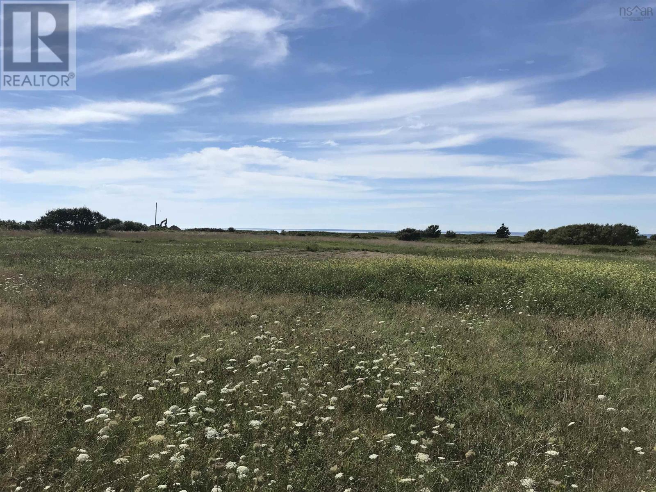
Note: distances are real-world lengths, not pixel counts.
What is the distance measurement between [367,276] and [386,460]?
37.5 feet

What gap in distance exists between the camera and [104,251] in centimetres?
2727

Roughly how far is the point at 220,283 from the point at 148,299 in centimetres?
457

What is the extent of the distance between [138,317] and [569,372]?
28.0 feet

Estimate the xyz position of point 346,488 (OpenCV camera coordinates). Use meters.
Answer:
(0.16, 2.14, 3.42)

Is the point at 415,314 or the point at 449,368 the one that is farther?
the point at 415,314

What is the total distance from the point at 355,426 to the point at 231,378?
1993mm

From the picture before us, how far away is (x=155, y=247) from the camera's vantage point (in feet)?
108

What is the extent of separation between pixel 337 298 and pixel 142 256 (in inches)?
673

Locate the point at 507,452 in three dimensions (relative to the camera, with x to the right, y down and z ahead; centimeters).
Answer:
(189, 216, 408)

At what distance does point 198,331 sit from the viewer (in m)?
7.98

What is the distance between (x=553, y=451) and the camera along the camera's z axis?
145 inches

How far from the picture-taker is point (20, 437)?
3.76 meters

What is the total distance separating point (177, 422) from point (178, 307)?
616cm

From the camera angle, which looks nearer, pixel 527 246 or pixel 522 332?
pixel 522 332

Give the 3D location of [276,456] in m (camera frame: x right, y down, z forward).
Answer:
(-0.49, 2.01, 3.71)

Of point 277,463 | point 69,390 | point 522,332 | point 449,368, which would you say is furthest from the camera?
point 522,332

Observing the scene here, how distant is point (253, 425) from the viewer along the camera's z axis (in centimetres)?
416

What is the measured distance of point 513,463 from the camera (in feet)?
11.5

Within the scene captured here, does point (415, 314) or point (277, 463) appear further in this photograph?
point (415, 314)

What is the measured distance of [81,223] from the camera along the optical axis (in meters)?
56.9

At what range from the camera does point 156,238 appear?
50.6m

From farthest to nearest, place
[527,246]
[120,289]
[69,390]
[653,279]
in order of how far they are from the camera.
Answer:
[527,246]
[653,279]
[120,289]
[69,390]
